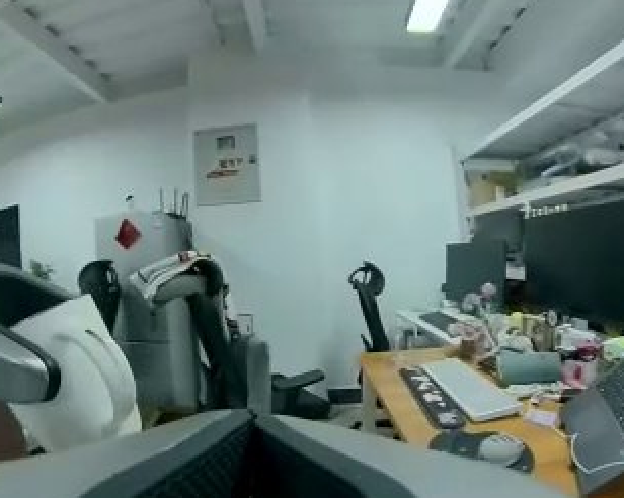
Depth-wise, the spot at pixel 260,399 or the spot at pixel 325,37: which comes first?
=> The spot at pixel 260,399
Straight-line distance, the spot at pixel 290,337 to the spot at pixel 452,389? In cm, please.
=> 141 cm
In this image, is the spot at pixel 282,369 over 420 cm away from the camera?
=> No
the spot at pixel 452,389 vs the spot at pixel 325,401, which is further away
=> The spot at pixel 325,401
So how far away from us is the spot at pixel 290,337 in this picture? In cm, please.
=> 210 cm
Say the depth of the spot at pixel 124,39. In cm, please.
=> 179 cm
